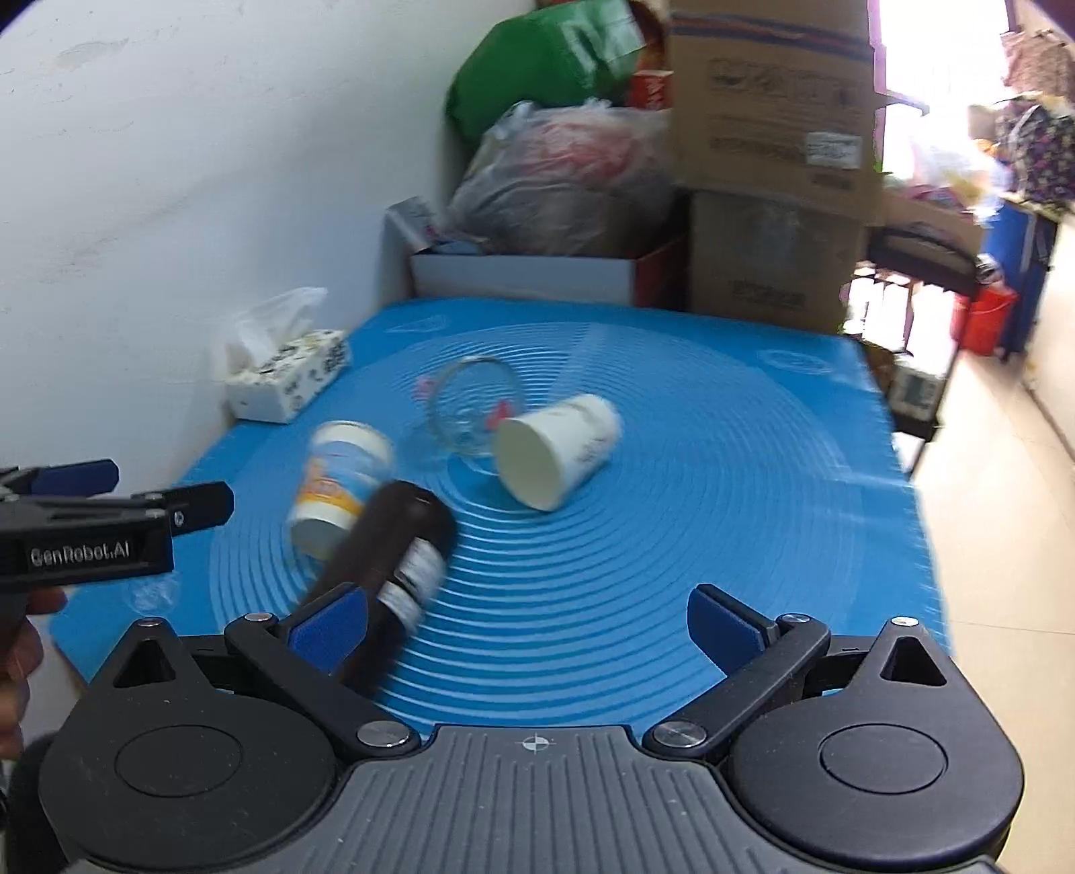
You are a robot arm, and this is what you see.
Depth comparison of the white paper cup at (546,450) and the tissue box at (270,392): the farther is the tissue box.
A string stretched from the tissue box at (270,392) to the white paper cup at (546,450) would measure 33 centimetres.
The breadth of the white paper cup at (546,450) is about 6 centimetres.
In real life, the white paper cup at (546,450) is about 10 centimetres long.
